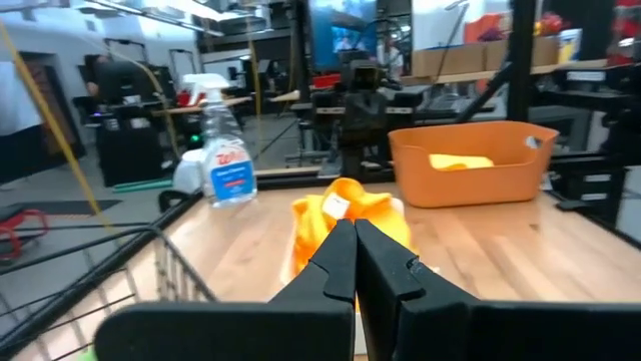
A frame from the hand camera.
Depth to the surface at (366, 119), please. Roughly 0.54 metres.
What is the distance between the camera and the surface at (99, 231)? I'd estimate 3.18 metres.
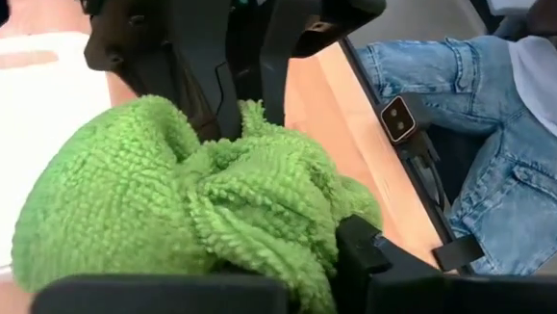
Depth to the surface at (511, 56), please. Roughly 0.70 metres.
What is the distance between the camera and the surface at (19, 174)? I'd estimate 0.30 metres.
